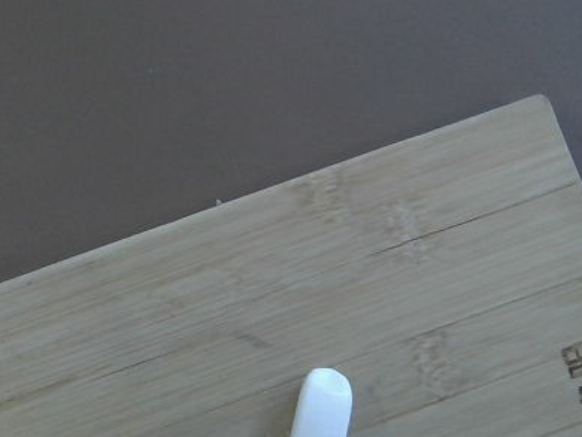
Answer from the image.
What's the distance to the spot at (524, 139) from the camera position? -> Roughly 25 cm
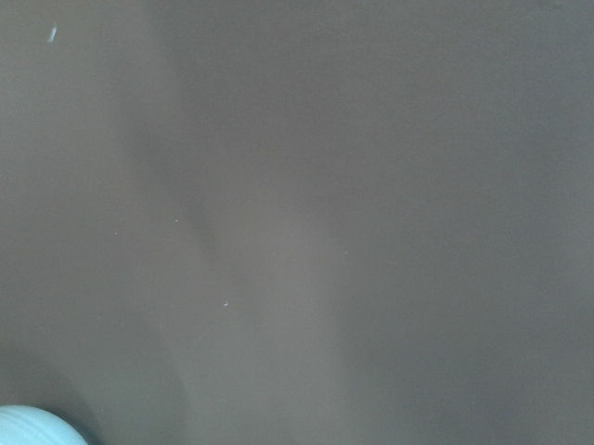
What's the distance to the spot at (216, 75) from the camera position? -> Roughly 22 cm
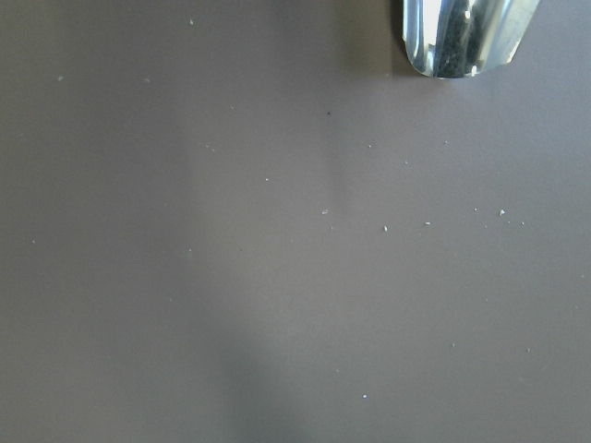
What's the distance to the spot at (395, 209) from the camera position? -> Roughly 29 cm
